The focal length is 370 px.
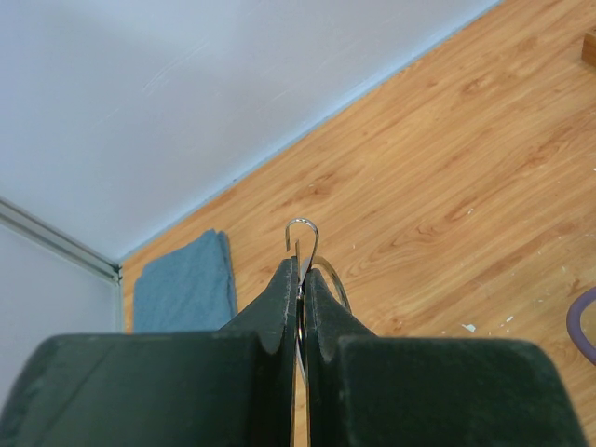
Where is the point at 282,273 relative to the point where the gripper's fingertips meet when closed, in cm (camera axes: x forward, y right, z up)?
(-2.0, -0.7, 0.2)

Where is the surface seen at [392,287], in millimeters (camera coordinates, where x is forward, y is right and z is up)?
(476, 116, -79)

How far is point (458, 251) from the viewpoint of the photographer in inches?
18.20

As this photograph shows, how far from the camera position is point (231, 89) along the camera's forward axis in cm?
65.3

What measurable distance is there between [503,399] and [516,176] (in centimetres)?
53.3

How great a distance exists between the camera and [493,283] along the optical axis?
42.3cm

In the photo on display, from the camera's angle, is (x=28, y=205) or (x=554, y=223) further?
(x=28, y=205)

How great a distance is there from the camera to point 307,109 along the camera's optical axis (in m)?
0.73

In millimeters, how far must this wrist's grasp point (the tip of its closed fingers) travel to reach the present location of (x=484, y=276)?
358

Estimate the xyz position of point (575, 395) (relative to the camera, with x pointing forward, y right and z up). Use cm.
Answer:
(33.5, 25.4, -15.7)

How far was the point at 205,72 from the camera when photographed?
618mm

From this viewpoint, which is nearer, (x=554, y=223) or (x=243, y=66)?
(x=554, y=223)

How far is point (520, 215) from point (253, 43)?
0.49m

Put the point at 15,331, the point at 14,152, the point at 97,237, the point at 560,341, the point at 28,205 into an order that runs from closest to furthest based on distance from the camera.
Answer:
the point at 560,341
the point at 15,331
the point at 14,152
the point at 28,205
the point at 97,237

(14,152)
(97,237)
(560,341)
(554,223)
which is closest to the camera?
(560,341)

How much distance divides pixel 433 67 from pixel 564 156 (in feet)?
1.02

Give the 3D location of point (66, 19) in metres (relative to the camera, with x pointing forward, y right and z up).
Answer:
(0.505, -0.333, 0.292)

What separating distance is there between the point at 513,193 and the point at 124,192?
666 millimetres

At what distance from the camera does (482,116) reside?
1.852ft

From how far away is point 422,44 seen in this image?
72.0 centimetres

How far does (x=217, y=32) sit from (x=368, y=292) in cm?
47.3

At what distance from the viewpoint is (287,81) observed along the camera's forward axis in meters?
0.68

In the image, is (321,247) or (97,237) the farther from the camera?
(97,237)

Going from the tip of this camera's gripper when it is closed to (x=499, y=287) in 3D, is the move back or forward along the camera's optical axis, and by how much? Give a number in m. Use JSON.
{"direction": "forward", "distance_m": 0.268}

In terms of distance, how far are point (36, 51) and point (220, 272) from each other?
0.42 metres

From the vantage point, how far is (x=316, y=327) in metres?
0.08

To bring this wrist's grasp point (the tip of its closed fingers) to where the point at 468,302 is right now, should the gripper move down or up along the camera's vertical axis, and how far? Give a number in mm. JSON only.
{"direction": "down", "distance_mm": 69}
